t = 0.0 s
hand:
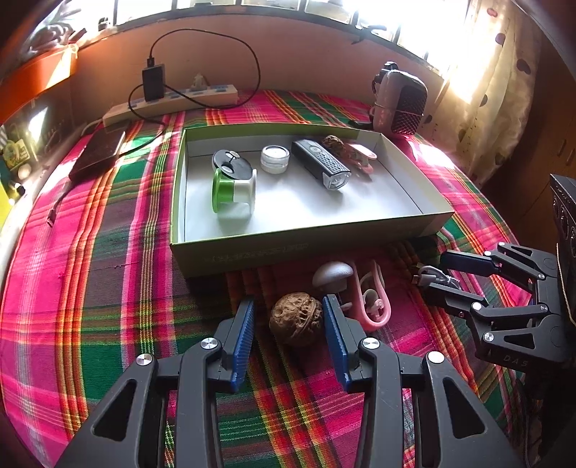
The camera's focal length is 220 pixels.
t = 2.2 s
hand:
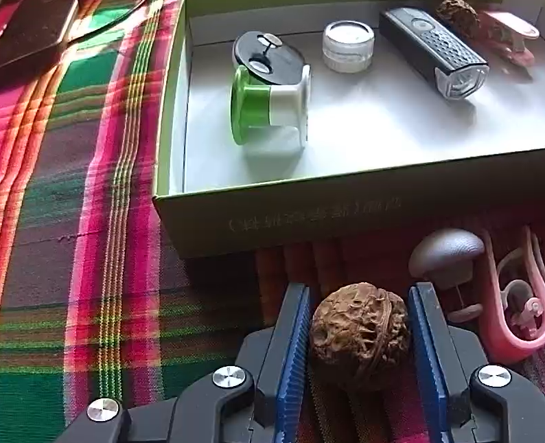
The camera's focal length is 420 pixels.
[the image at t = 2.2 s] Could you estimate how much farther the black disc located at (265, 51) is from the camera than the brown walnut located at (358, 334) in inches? 3.5
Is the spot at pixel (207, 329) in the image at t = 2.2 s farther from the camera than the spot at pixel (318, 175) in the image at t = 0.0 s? no
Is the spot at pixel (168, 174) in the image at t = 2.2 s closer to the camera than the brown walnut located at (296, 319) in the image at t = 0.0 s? no
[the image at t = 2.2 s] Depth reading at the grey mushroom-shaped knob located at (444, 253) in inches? 4.8
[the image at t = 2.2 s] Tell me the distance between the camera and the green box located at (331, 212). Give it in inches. 5.4
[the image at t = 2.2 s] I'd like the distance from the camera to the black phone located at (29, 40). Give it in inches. 9.8
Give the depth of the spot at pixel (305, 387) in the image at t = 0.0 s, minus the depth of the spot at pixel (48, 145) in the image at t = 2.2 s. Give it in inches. -3.8
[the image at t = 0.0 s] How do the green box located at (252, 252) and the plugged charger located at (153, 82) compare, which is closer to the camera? green box
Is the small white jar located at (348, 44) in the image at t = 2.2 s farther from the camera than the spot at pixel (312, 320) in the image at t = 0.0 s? yes
